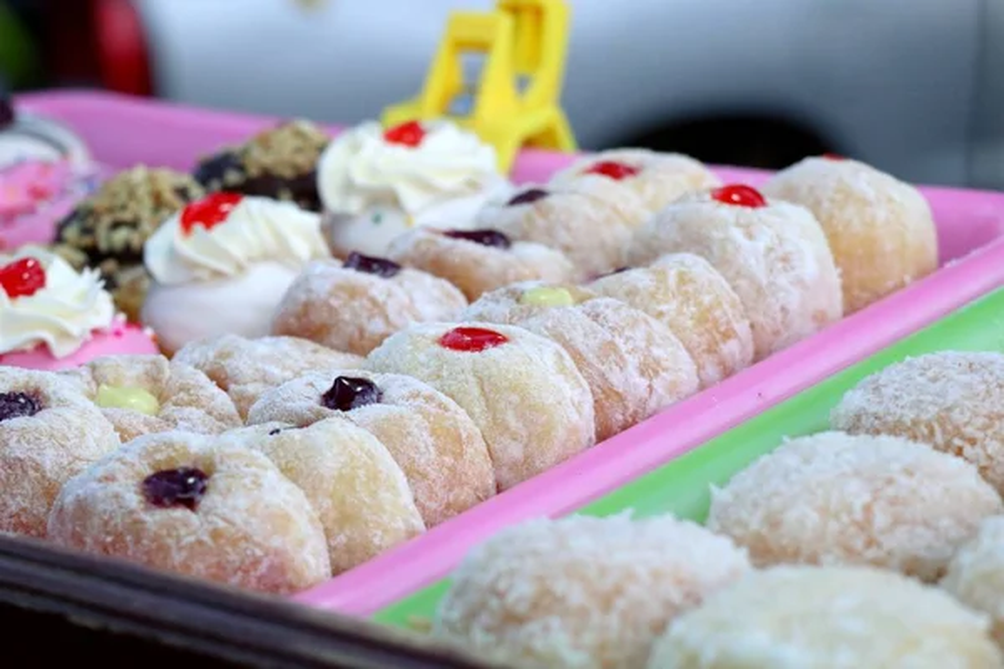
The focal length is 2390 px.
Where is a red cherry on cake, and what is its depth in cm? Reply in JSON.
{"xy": [471, 340], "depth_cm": 73.9}
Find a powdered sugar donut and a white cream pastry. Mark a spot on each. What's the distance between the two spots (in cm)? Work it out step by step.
Powdered sugar donut: pixel (855, 505), depth: about 62.4 cm
White cream pastry: pixel (404, 183), depth: about 97.7 cm
Difference across the image: about 17.0 cm
Depth difference = 97.7 - 62.4 = 35.3 cm
Total distance = sqrt(difference across the image^2 + depth difference^2) = sqrt(17.0^2 + 35.3^2) = 39.2 cm
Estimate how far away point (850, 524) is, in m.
0.62
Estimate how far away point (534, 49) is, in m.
1.15
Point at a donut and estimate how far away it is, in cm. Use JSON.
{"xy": [196, 512], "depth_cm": 64.6}
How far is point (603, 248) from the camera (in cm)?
89.7
